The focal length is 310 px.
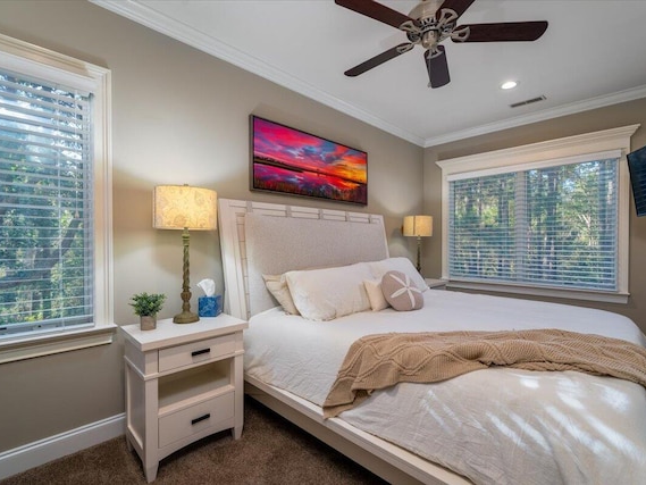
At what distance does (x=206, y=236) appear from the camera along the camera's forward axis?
238 cm

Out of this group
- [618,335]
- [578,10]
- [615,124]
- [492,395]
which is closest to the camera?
[492,395]

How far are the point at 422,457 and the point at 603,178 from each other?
352 centimetres

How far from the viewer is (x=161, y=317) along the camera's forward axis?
218 cm

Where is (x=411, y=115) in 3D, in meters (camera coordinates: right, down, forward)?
(1.06, -1.52, 3.69)

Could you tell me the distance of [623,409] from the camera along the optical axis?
971 millimetres

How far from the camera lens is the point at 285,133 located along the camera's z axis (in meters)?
2.86

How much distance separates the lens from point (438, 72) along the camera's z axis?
2081 mm

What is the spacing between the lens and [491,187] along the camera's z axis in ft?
13.0

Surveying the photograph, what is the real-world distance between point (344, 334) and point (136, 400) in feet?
3.96

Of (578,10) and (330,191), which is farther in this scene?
(330,191)

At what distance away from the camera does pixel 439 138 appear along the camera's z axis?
4374mm

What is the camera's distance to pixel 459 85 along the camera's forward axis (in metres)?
2.95

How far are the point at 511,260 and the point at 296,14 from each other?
3496 millimetres

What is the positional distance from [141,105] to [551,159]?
4013 mm

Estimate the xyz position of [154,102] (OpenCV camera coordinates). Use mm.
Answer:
(-1127, -941, 2148)

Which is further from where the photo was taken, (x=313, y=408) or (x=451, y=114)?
(x=451, y=114)

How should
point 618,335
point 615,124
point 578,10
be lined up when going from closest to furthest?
1. point 618,335
2. point 578,10
3. point 615,124

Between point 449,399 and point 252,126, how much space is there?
7.86 ft

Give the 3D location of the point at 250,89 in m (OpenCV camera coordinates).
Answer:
(-0.61, -1.29, 2.66)

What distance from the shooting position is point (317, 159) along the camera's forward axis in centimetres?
315

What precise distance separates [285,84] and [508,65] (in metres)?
1.94

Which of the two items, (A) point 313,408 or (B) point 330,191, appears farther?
(B) point 330,191
